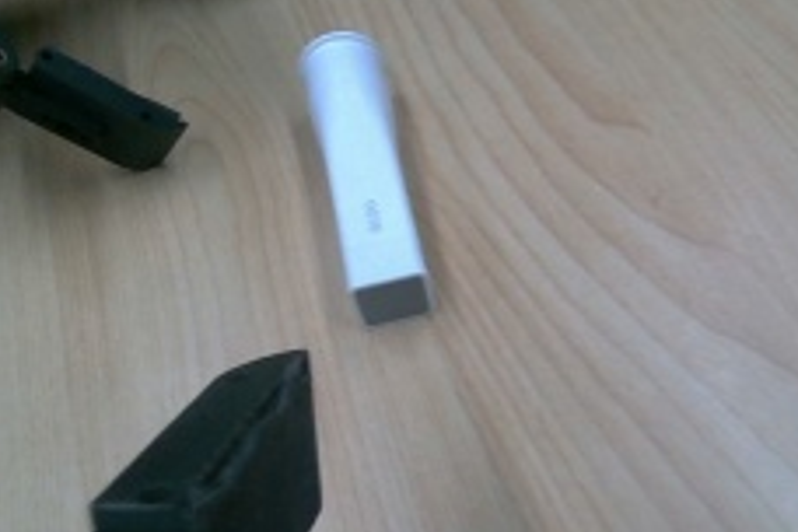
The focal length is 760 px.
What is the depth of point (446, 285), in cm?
20.4
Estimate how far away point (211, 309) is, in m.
0.203
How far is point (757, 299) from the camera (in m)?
0.198
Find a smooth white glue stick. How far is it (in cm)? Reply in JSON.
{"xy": [341, 68], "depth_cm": 21.4}
